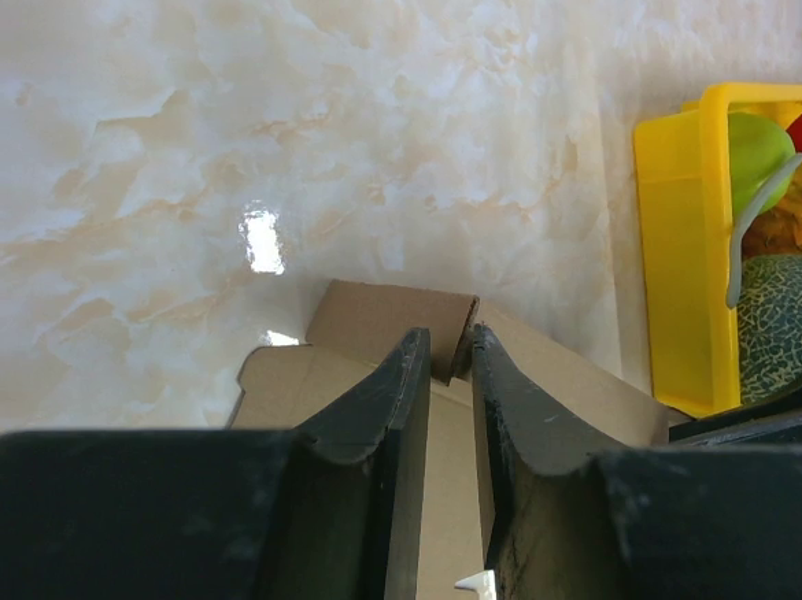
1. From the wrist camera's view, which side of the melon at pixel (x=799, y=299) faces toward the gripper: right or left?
left
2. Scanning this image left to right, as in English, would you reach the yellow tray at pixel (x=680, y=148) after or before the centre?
after
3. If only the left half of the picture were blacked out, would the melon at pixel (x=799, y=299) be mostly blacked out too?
no
